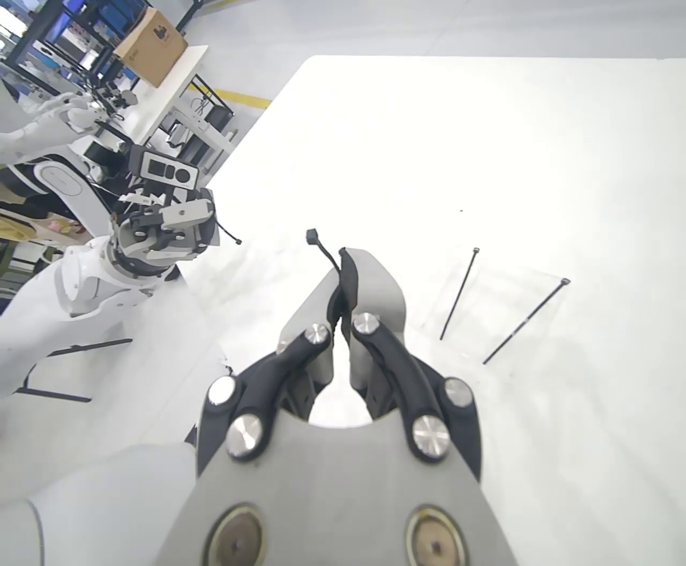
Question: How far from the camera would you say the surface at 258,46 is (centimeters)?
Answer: Its depth is about 209.0 cm.

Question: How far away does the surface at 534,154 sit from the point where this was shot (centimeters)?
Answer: 26.9 cm or so.

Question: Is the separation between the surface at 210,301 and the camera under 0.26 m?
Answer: no

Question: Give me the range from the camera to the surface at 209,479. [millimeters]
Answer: 50 mm, roughly.

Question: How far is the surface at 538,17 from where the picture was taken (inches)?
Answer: About 39.8 in.

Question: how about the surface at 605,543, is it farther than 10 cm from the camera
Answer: yes

